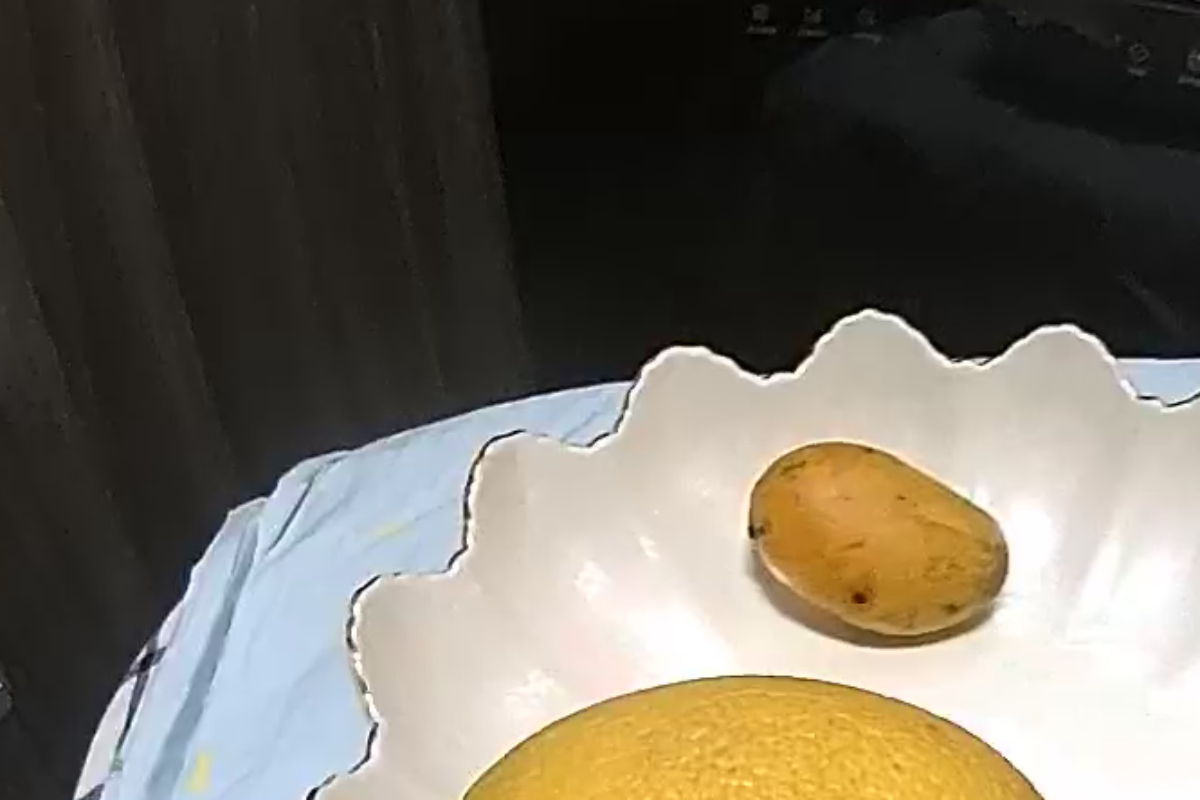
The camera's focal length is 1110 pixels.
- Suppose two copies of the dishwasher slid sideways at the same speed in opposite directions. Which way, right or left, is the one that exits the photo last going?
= left
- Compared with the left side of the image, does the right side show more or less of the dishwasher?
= more
